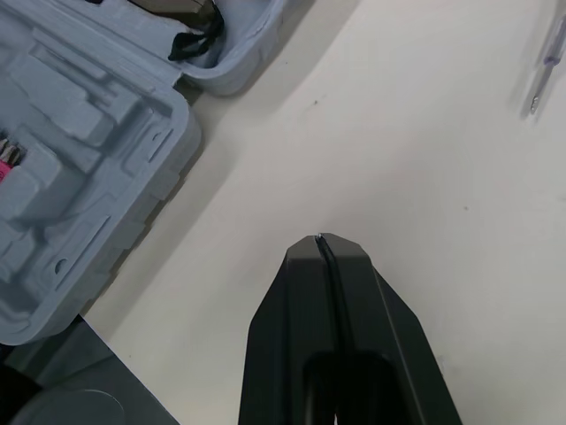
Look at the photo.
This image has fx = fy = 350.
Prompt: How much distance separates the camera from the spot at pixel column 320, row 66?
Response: About 6.3 inches

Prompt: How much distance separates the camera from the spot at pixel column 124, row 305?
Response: About 5.8 inches

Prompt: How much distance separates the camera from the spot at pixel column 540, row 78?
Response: About 5.5 inches

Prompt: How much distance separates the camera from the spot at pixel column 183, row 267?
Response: About 5.8 inches

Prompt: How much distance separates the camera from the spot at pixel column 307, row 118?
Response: About 6.1 inches

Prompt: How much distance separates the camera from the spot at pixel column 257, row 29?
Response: About 5.7 inches

